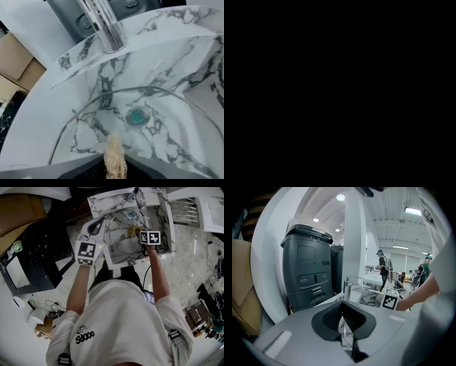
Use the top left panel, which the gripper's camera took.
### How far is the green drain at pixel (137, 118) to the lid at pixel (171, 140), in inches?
3.4 in

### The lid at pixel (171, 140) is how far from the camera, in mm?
128 mm

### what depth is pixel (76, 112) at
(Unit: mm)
287 mm

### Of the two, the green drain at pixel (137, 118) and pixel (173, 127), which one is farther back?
the green drain at pixel (137, 118)

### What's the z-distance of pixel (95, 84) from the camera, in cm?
20.1 cm

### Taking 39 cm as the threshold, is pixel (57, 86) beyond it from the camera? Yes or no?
no

